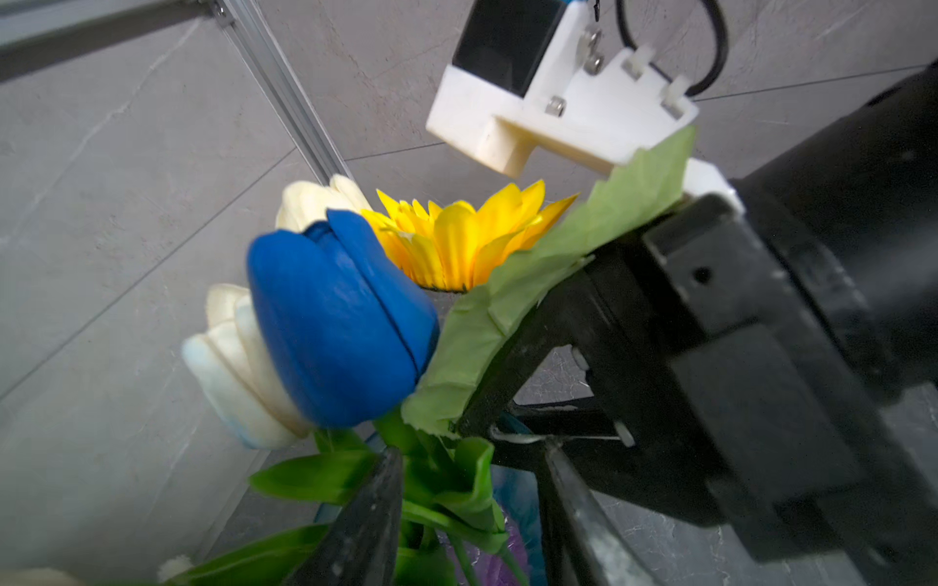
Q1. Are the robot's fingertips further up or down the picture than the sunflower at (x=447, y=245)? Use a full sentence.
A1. The robot's fingertips are further down in the picture.

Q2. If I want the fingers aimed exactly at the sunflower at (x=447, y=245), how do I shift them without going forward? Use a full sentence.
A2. For the TCP to aim directly at the sunflower at (x=447, y=245), the required in-plane correction is 0.7 cm left and 5.0 cm up.

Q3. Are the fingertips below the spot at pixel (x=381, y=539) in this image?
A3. No.

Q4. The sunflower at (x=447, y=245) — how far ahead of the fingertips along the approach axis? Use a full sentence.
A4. In the gripper's forward direction, the gap from the tips to the sunflower at (x=447, y=245) measures 3.7 cm.

